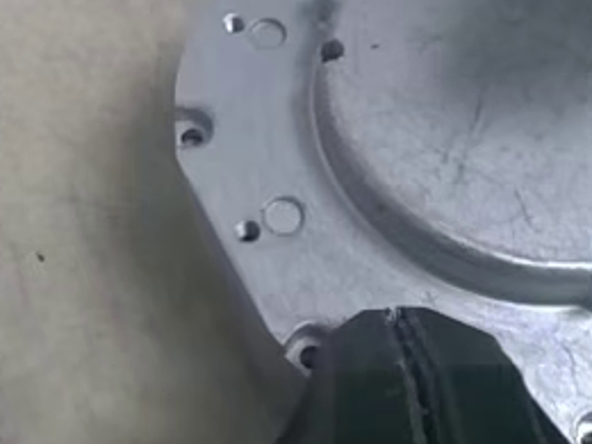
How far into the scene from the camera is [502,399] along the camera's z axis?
0.071 m

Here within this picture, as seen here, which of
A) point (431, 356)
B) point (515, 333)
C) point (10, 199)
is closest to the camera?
point (431, 356)

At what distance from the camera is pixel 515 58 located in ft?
0.378

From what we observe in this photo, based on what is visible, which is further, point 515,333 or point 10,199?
point 10,199

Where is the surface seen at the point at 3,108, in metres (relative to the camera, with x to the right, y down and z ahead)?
(-0.044, -0.017, 0.135)

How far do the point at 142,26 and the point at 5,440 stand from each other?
0.072 metres

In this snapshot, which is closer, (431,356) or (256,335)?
(431,356)

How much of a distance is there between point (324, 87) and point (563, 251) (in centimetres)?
3.6

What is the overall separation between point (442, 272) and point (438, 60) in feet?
0.093

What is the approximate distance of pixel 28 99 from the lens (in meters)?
0.136

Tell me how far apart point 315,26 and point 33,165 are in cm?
4.4

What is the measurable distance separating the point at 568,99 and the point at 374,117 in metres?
0.024

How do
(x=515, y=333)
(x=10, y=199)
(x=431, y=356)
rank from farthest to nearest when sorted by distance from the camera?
(x=10, y=199)
(x=515, y=333)
(x=431, y=356)

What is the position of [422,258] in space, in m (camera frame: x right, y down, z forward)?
(0.015, 0.004, 0.106)

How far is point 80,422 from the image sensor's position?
0.107 metres

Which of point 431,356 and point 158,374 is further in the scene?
point 158,374

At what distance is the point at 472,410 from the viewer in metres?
0.069

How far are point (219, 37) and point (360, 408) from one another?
0.068 meters

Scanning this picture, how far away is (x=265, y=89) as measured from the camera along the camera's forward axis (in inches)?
4.68

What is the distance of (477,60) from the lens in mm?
115

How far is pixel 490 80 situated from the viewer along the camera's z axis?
11.3 cm

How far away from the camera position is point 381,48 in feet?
0.382

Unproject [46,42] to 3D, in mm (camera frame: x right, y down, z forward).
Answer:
(-39, -28, 144)
